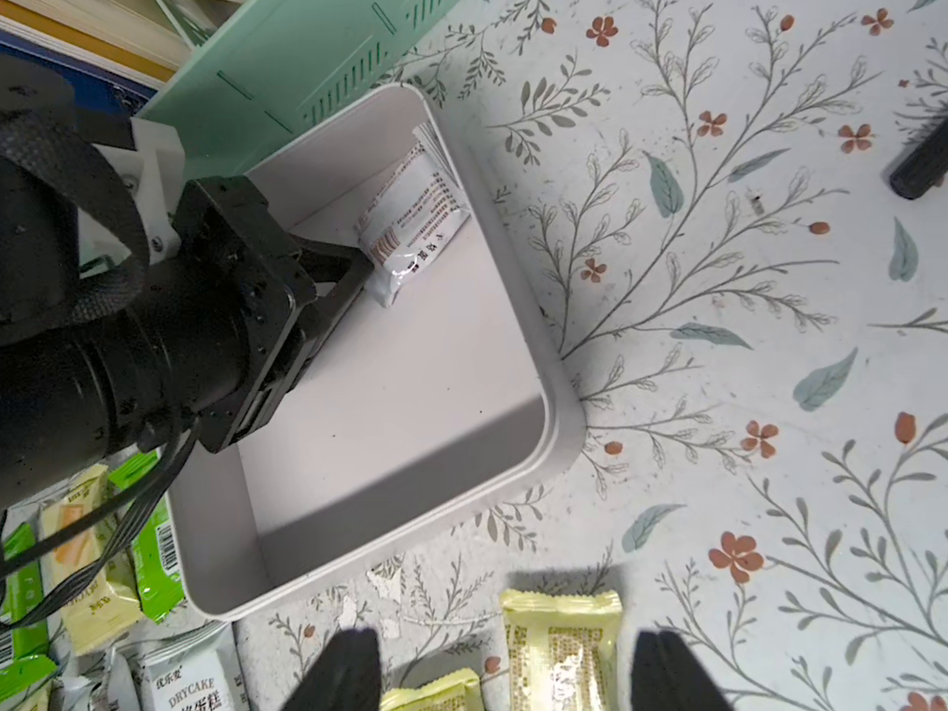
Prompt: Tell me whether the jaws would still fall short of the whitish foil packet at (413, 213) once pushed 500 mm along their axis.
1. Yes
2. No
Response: 2. No

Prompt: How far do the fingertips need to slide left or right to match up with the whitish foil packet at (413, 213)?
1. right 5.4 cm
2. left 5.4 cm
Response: 2. left 5.4 cm

